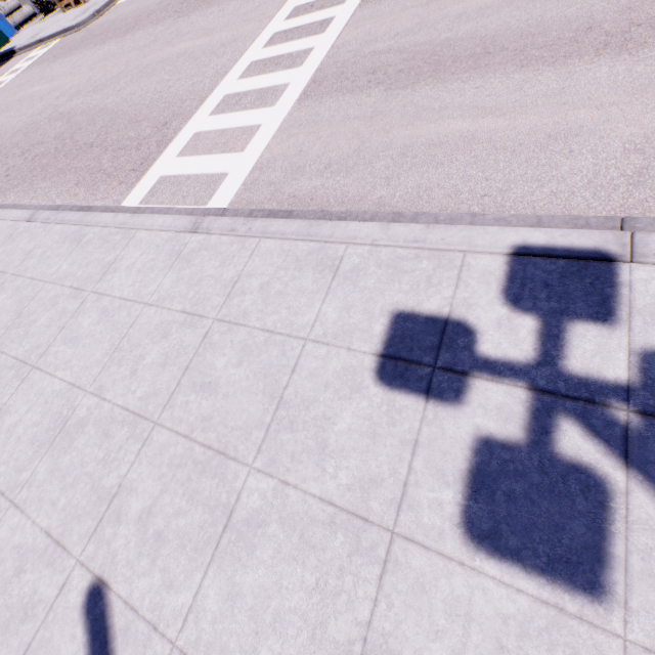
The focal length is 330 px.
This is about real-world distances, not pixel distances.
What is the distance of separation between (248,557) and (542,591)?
1.94 metres

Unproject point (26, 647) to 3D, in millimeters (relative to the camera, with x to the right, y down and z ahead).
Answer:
(-2446, 2596, 2658)

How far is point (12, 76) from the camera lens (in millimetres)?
19500

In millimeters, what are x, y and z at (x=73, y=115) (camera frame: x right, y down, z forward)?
(-8603, -7183, 11078)

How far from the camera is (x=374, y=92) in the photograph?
5684mm

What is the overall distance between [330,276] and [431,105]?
3.50 meters

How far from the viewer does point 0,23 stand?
1156 inches

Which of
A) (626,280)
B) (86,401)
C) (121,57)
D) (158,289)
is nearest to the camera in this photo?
(626,280)

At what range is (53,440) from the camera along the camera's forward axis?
368 cm

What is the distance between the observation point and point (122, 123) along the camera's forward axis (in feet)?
29.8

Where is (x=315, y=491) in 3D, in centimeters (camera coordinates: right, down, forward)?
(-9, 128, 254)

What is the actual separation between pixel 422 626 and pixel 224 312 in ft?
10.6

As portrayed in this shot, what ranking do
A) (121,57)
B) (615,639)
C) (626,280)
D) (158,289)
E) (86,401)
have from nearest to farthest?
(615,639)
(626,280)
(86,401)
(158,289)
(121,57)

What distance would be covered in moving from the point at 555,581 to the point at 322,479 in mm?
1540

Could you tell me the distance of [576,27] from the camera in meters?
4.80

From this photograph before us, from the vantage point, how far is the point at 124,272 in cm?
489

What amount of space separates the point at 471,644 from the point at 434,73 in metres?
7.01

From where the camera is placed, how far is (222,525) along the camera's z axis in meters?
2.64

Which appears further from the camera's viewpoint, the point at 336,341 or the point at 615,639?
the point at 336,341

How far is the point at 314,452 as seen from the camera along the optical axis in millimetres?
2695

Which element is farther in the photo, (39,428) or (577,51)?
(577,51)

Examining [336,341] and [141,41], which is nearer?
[336,341]

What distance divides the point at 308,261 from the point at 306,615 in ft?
10.3
